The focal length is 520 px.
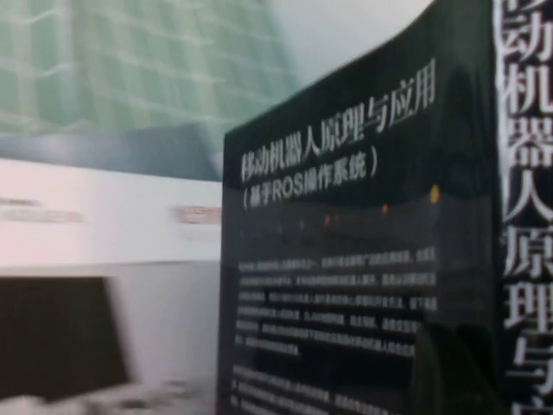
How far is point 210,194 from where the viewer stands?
350mm

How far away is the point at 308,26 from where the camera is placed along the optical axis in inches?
26.13

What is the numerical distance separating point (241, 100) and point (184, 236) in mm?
290

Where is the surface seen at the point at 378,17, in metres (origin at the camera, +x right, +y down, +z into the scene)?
(0.124, -0.225, 0.604)

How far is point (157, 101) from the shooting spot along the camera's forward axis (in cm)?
48.0

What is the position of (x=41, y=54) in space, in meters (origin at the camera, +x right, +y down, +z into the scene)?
(-0.182, -0.127, 0.420)

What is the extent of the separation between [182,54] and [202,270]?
0.304 meters

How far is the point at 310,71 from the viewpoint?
669 mm

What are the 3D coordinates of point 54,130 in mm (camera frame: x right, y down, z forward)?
(-160, -62, 393)

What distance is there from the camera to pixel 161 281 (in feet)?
0.927

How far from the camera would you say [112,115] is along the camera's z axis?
1.441 feet

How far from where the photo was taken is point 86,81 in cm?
43.7

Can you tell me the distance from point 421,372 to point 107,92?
0.406 meters

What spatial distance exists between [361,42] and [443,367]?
1.911 feet

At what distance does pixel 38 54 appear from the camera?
0.418m

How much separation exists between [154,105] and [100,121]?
63 mm

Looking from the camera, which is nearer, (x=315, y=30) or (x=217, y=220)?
(x=217, y=220)

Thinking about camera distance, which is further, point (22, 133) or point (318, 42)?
point (318, 42)

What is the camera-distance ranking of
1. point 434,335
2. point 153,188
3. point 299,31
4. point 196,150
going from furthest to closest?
point 299,31
point 196,150
point 153,188
point 434,335

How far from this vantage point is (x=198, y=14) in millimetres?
575

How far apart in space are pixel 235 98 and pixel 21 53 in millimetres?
219

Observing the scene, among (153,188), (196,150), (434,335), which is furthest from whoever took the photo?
(196,150)
